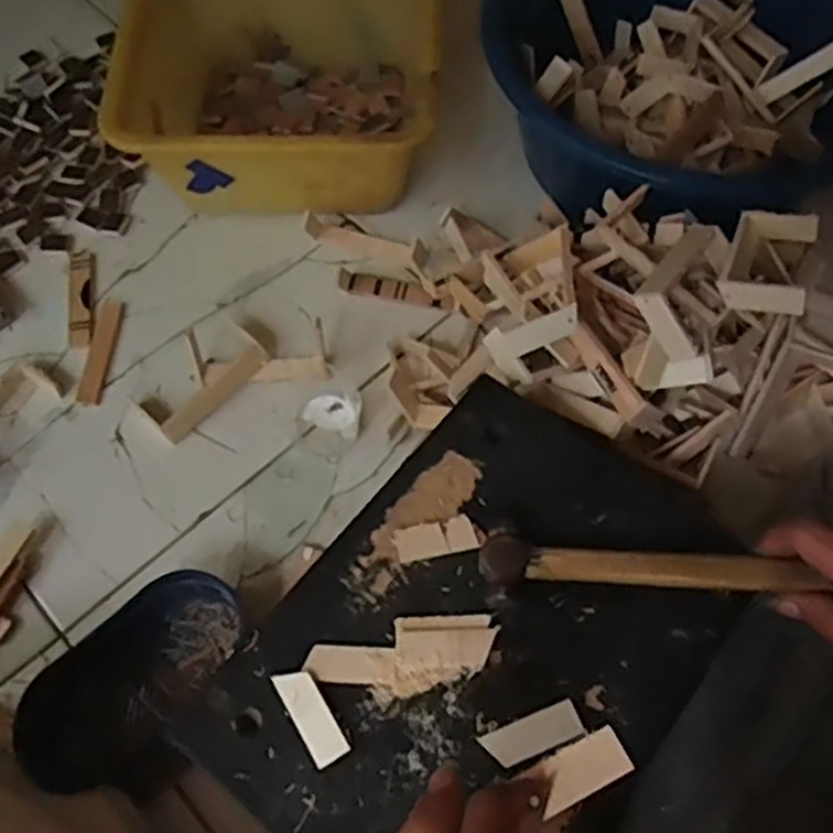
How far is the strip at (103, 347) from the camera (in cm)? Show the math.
Endpoints: (113, 301), (87, 406)
Physical size ~ 9.2 cm
Size in the image = sqrt((113 - 87)**2 + (406 - 301)**2) = 108 px
Focal length ~ 810 px
Distance from the camera = focal length * physical size / size in the image = 810 * 9.2 / 108 = 69.0 cm
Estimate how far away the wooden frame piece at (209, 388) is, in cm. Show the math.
Endpoints: (154, 427), (257, 336)
Physical size ~ 11.1 cm
Size in the image = sqrt((257 - 154)**2 + (427 - 336)**2) = 137 px
Distance from the camera = focal length * physical size / size in the image = 810 * 11.1 / 137 = 65.6 cm
